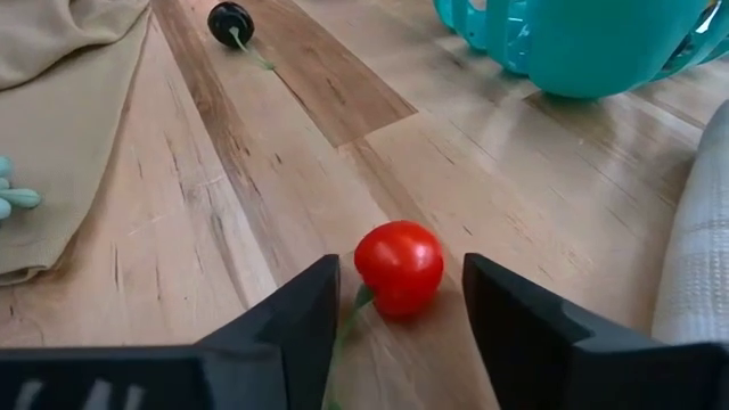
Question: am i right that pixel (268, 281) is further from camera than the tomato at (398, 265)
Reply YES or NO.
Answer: YES

